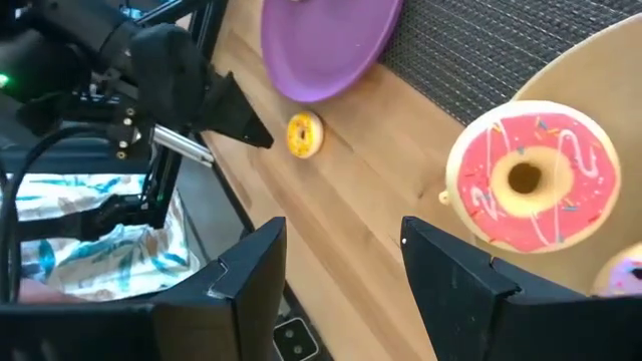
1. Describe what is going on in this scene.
A robot's open black gripper is over a table with several toy donuts on and around it. There is a purple plate and a dark woven mat at the top, and a tan round dish on the right holding donuts. Another black robot arm is at the upper left, with a patterned cloth below it.
2. How much do the fingers need to go left or right to get in line with the point near (532,181)? Answer in a sentence.
The sideways correction needed to align the end effector with the point near (532,181) is 10.4 cm to the right.
3. Should you shift left or right to be lined up with the purple-white donut near (624,273)? Answer in a sentence.
From the hand's current position, the purple-white donut near (624,273) is to the right.
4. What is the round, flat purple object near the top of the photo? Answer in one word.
Plate
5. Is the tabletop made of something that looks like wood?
Yes, the tabletop has a light brown wood-grain look.
